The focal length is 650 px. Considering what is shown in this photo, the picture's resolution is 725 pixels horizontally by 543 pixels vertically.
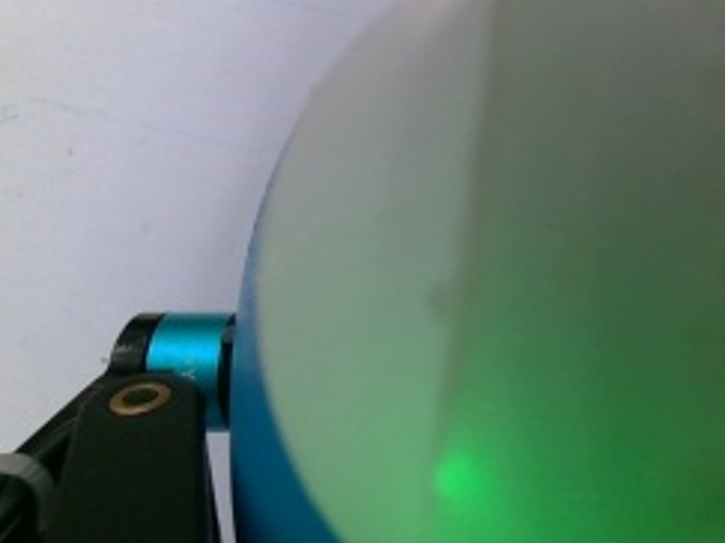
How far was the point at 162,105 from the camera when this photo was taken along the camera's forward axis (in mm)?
300

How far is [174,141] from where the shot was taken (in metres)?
0.296

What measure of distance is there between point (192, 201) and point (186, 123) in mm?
37

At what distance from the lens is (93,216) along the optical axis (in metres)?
0.294

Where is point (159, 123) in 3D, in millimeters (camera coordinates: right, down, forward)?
(-89, -66, 299)

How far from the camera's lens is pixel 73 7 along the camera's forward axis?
318mm

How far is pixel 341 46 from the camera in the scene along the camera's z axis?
0.968 feet

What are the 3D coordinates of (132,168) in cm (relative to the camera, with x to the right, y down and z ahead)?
(-9.9, -4.5, 29.6)

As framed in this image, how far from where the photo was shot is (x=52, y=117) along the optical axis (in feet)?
1.006

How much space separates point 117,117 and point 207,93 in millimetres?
41

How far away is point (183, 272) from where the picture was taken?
0.282m

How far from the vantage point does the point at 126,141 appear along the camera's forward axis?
299 millimetres

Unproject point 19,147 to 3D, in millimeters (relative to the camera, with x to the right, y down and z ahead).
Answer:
(-151, -55, 306)

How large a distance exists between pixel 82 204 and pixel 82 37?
0.268 ft

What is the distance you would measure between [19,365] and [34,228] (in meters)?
0.059

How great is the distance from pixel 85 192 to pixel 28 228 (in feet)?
0.093

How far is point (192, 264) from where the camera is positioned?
0.283 m
